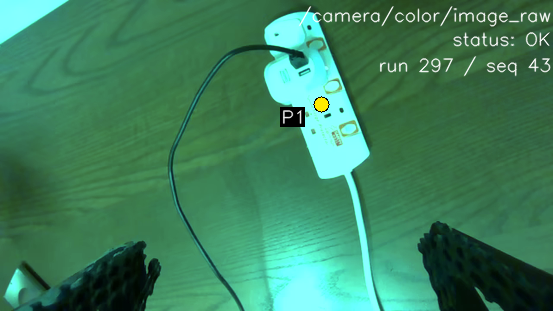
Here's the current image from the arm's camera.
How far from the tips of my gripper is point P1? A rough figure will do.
about 27 centimeters

